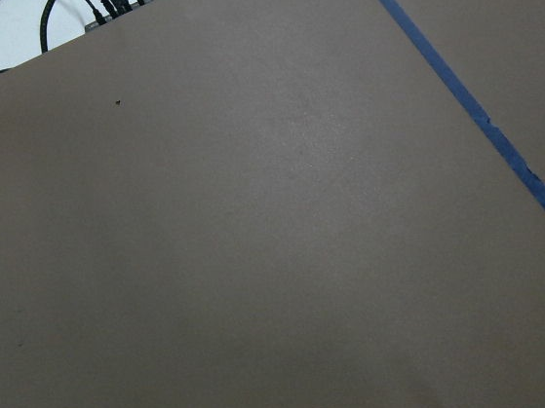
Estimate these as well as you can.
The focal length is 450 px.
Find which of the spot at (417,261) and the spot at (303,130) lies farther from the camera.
the spot at (303,130)
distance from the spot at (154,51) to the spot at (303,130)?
139 mm
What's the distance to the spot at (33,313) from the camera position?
287 mm
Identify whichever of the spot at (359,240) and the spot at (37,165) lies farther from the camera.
the spot at (37,165)
